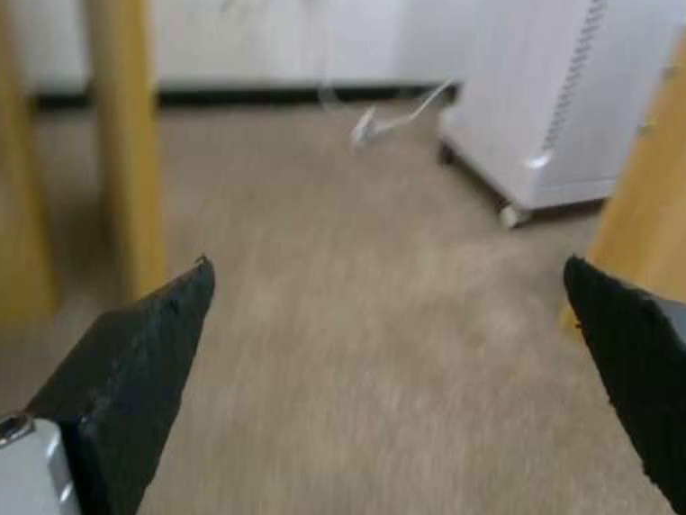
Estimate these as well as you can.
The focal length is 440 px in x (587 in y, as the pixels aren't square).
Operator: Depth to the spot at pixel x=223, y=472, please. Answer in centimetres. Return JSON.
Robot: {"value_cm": 47.9}
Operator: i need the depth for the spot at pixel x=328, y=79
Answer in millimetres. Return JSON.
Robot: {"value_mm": 1276}
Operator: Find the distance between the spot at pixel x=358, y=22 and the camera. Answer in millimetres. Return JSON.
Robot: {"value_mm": 1246}
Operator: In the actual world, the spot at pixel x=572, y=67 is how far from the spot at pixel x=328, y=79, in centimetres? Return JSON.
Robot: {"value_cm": 66.1}
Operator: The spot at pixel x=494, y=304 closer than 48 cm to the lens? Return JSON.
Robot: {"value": false}
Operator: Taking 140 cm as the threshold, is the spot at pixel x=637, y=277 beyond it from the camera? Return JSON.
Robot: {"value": false}
